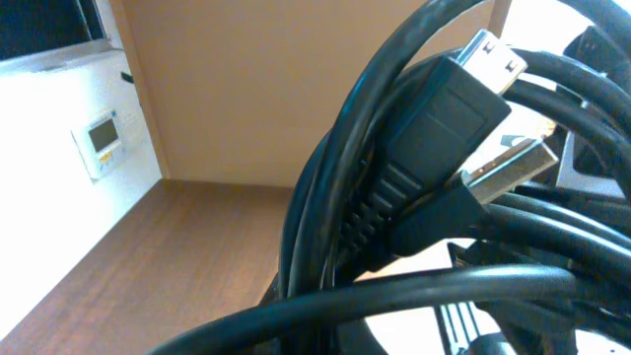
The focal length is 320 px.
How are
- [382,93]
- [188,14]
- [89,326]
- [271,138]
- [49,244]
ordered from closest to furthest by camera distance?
[382,93] < [89,326] < [49,244] < [188,14] < [271,138]

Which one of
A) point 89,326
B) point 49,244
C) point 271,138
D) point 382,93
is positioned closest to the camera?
point 382,93

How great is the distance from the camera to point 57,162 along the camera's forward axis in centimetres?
62.0

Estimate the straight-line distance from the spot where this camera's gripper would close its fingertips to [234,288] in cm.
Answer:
58.8

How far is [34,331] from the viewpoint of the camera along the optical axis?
0.547 metres

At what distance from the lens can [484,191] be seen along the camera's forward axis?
8.4cm

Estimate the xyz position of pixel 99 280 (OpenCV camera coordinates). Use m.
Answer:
(-0.439, 0.207, 0.641)

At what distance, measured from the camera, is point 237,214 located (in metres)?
0.832

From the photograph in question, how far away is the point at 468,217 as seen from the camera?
0.280 feet

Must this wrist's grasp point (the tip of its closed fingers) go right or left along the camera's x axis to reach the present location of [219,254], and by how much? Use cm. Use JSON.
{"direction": "left", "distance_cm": 21.3}

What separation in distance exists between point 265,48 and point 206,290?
1.815 ft

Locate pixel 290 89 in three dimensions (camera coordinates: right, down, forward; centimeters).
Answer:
(-6.5, -22.2, 80.2)

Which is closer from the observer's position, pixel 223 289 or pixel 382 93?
pixel 382 93

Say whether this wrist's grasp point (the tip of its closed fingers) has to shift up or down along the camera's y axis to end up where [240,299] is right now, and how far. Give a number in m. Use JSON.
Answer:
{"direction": "down", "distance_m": 0.197}

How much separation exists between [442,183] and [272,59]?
2.481ft

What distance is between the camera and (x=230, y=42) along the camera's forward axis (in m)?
0.764

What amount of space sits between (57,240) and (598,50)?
83.1 centimetres

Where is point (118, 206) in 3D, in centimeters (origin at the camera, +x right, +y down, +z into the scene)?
(-49.3, 7.1, 79.3)

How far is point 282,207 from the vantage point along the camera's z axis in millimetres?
858

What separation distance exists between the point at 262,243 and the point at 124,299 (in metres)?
0.289

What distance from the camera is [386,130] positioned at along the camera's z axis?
83 millimetres

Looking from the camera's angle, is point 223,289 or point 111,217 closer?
point 223,289

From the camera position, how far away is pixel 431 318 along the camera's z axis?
57.8cm

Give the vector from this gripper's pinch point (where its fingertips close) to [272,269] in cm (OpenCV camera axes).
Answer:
(-9.0, 15.8, 57.5)

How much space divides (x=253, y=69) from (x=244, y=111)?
0.116m

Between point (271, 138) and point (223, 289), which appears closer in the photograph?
point (223, 289)
